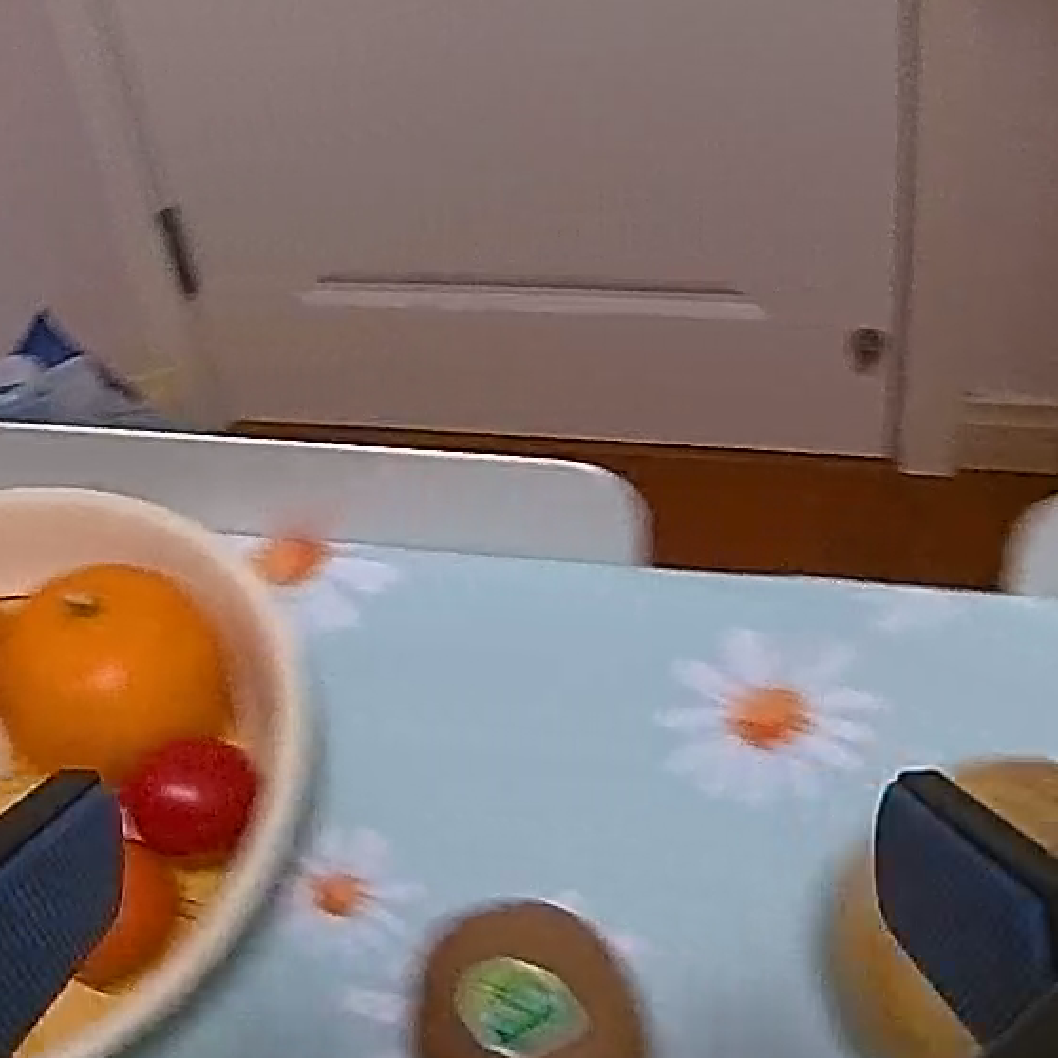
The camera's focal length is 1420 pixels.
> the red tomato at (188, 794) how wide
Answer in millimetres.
29 millimetres
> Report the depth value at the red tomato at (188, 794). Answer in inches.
12.5 inches
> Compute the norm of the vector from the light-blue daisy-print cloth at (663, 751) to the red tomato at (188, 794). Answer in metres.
0.121 metres
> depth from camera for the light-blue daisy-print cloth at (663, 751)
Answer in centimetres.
35.8 centimetres
